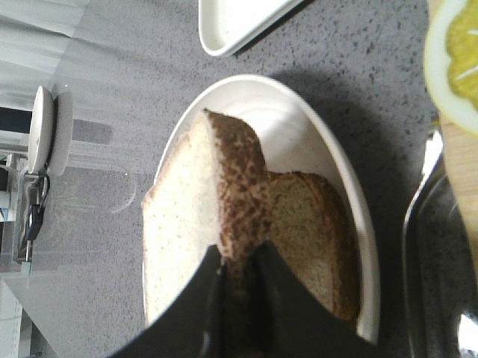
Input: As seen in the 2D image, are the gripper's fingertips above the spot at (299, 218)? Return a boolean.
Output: False.
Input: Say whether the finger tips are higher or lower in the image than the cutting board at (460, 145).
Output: In the image, the finger tips appear lower than the cutting board at (460, 145).
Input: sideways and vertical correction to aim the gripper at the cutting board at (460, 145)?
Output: Before approaching the cutting board, the arm must first move 65 mm right and 39 mm up.
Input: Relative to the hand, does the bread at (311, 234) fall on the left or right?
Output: The bread at (311, 234) is positioned to the gripper's right.
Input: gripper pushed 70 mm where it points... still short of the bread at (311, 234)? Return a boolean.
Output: false
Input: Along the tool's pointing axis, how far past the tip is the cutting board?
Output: Only counting the approach direction, the cutting board is forward of the fingertip plane by 10 mm.
